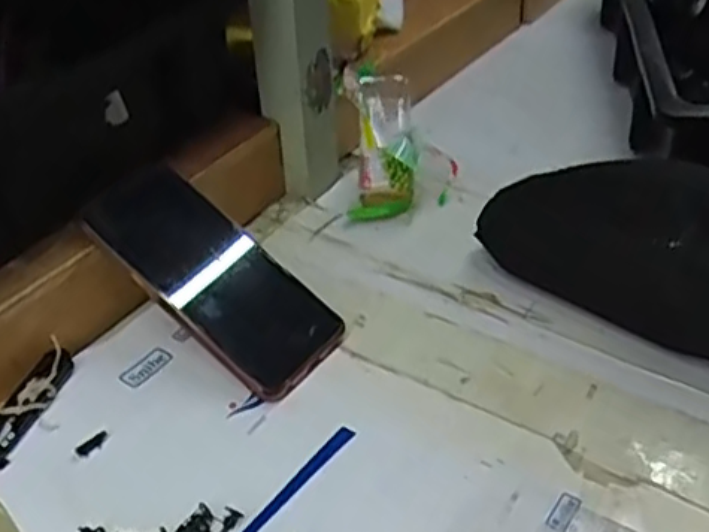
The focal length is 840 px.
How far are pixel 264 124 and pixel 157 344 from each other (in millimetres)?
205

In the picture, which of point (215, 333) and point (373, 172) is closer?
point (215, 333)

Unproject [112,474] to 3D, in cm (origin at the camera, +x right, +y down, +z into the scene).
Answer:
(-12.8, 11.0, 44.6)

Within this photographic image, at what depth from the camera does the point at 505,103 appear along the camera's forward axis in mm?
759

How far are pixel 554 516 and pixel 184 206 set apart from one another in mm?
297

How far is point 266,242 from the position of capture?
0.629 metres

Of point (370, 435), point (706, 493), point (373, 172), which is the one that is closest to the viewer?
point (706, 493)

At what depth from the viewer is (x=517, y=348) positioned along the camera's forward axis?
51.2 cm

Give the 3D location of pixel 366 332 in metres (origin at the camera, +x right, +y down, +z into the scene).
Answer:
(0.008, 0.042, 0.530)

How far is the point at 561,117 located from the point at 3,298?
1.603ft

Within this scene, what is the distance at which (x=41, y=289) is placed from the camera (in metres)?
0.490

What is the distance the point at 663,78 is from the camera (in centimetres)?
61.4

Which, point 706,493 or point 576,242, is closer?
point 706,493

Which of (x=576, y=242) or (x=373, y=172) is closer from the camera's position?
(x=576, y=242)

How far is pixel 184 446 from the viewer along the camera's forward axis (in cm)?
46.3

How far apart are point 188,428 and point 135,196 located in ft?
0.508

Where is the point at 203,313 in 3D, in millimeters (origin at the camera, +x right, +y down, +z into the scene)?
(-90, 28, 499)

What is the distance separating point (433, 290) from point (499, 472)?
158mm

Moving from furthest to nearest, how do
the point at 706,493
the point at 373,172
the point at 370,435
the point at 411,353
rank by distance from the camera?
the point at 373,172, the point at 411,353, the point at 370,435, the point at 706,493

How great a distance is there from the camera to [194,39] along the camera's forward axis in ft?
1.998

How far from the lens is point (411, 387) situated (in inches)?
19.35

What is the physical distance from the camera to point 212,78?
0.624 meters

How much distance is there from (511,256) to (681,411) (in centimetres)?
14.5
